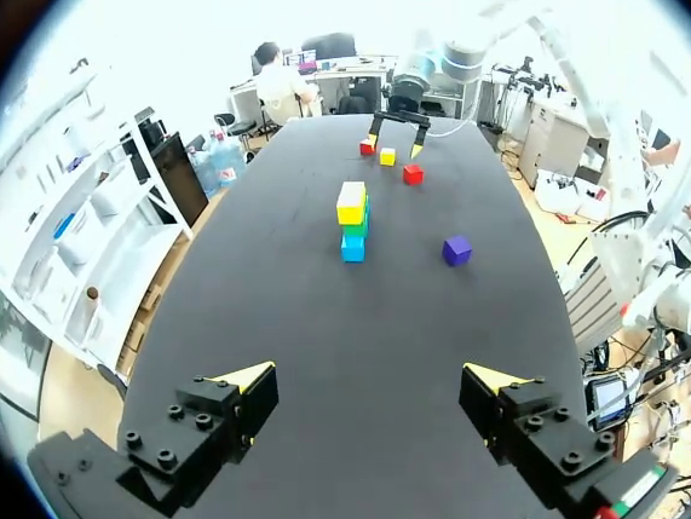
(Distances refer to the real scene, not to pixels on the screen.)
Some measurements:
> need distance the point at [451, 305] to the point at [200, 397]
A string stretched from the point at [451, 305] to the point at [200, 397] would measure 0.315 meters.
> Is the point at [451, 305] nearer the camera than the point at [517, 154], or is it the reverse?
Measured from the camera, the closer of the point at [451, 305] and the point at [517, 154] is the point at [451, 305].
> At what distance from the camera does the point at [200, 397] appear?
The scene depth at the point at [200, 397] is 0.062 meters.
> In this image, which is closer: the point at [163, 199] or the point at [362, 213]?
Of the point at [362, 213] and the point at [163, 199], the one nearer the lens is the point at [362, 213].
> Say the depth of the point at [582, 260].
The distance from the camera to the point at [582, 260] comes out to 1.179 meters.
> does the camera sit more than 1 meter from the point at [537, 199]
Yes.
